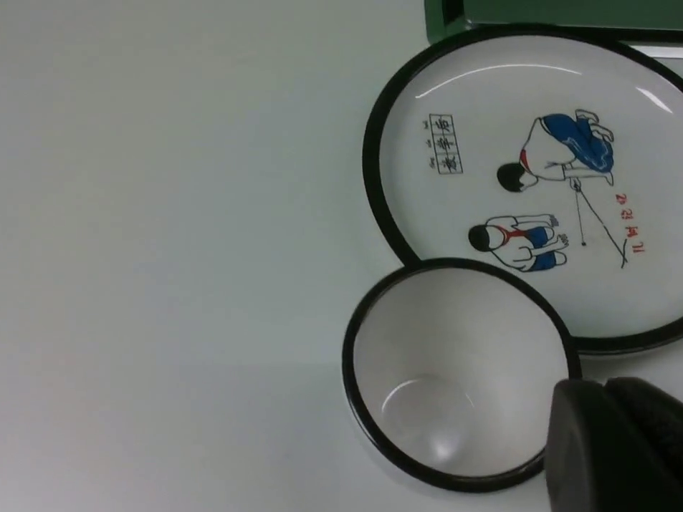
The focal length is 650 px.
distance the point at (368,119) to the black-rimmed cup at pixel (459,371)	6.0 in
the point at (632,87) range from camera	13.8 in
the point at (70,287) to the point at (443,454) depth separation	1.7 in
